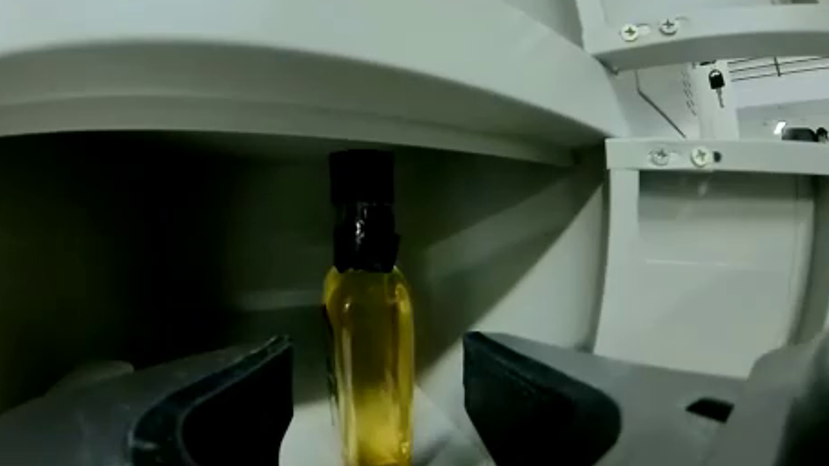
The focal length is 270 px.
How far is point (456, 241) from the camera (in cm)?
20.4
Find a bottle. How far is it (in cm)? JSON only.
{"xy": [367, 293], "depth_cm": 12.5}
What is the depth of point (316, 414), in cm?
20.1
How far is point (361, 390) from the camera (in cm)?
12.3
